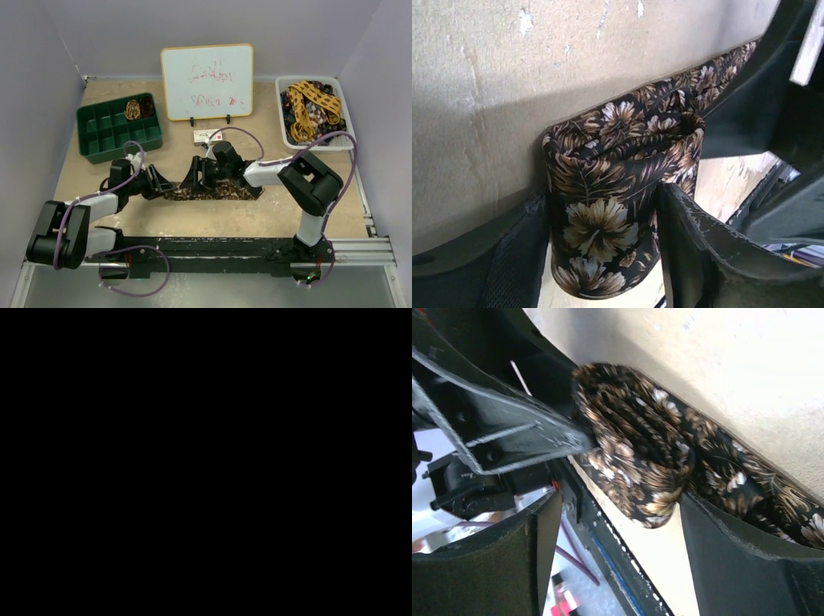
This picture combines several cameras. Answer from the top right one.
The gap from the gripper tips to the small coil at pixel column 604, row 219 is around 16 millimeters.
